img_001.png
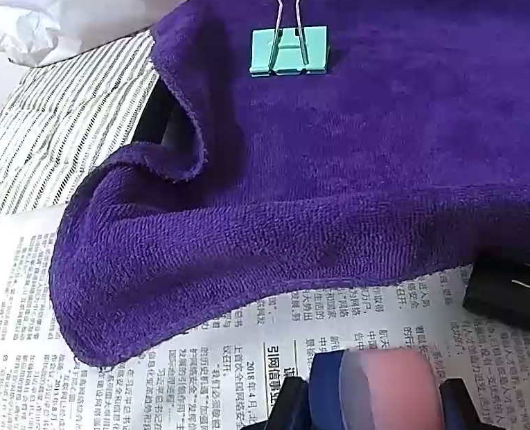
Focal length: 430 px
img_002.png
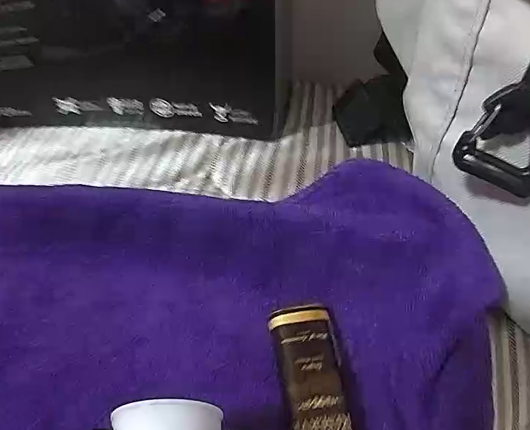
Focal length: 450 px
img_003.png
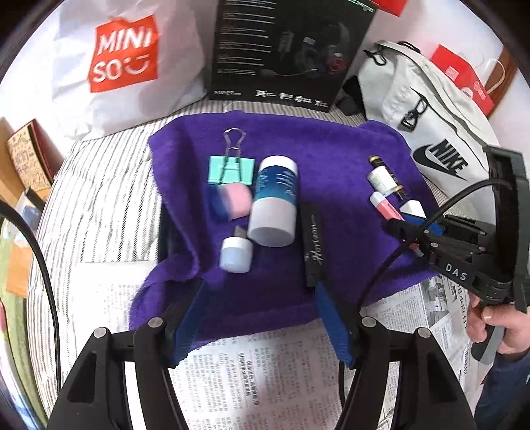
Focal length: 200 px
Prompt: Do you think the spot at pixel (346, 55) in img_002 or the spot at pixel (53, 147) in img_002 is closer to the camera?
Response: The spot at pixel (53, 147) in img_002

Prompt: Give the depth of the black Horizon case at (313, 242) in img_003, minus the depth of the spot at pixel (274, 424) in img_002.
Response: 0.026 m

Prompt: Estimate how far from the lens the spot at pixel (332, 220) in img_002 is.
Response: Around 0.168 m

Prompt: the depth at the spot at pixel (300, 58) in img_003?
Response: Around 0.211 m

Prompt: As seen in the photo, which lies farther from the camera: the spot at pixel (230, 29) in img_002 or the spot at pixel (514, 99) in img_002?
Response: The spot at pixel (230, 29) in img_002

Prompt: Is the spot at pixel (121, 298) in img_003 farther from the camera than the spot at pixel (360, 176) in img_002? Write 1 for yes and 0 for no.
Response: 0

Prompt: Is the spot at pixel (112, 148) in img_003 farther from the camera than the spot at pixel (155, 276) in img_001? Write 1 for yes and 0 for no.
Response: 1

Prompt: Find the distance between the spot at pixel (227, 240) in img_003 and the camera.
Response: Around 0.148 m

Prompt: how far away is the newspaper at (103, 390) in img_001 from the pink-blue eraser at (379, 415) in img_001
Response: Around 0.097 m

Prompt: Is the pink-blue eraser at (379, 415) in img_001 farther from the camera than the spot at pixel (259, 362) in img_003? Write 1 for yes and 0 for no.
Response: 0

